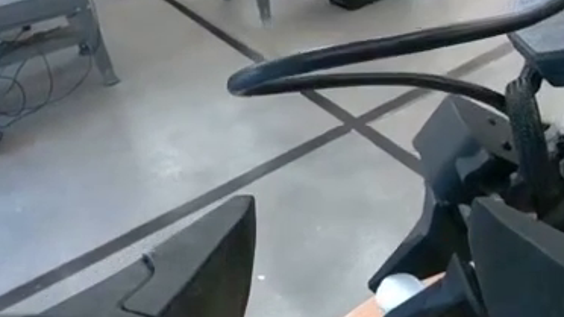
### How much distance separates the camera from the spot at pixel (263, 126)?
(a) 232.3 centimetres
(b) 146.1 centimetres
a

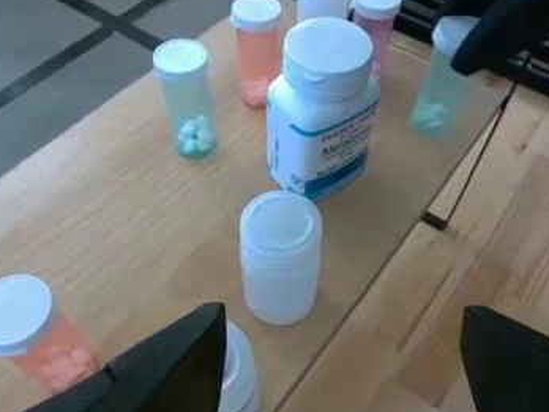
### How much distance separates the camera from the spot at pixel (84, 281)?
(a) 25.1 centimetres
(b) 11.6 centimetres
a

